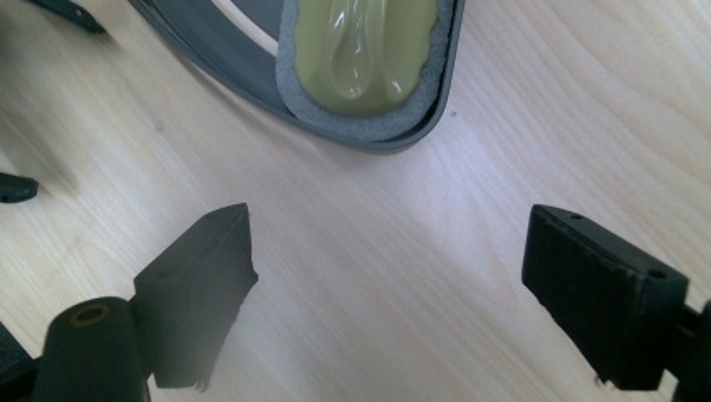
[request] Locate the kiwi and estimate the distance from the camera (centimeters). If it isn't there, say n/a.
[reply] n/a
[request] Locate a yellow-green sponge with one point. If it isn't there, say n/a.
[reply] (369, 46)
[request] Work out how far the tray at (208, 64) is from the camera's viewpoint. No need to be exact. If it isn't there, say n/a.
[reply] It's roughly 20 centimeters from the lens.
